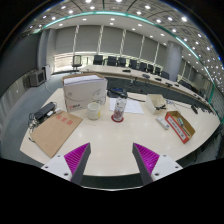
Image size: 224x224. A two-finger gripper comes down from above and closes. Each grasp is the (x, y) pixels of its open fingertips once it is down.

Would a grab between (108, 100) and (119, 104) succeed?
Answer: No

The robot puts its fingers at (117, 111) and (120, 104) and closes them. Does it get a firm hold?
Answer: No

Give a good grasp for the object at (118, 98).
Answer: [[114, 102], [126, 105]]

